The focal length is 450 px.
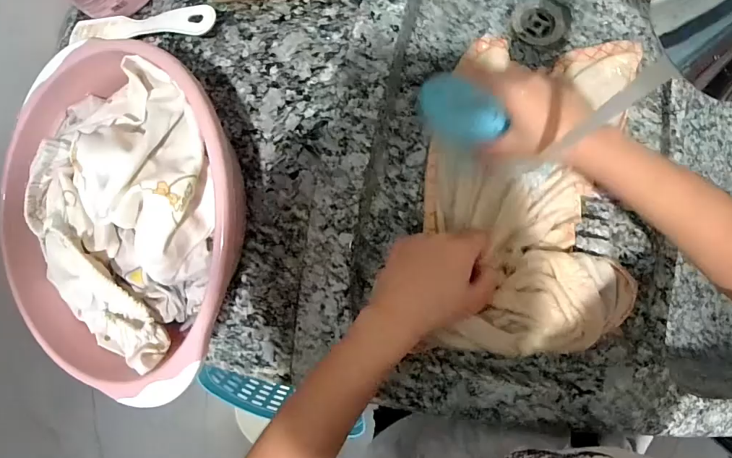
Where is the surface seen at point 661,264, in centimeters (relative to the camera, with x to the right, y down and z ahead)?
(27.9, 3.2, 35.5)

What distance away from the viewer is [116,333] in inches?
12.54

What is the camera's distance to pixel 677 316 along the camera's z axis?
0.504 metres

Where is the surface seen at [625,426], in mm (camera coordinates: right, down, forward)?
(243, 194, 343)

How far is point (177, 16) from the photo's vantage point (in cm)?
34.3

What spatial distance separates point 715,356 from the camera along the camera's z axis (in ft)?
1.563

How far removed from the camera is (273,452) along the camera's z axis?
301mm

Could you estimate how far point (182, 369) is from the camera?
29.3 cm

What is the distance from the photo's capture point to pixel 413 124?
1.379 ft

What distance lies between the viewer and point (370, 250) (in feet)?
1.326

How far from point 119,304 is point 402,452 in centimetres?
32.5

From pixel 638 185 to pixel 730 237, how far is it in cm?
8.3

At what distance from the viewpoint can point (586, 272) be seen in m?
0.352

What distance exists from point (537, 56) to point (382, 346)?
332 millimetres

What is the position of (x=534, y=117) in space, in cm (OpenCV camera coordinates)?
(13.4, -9.3, 33.6)
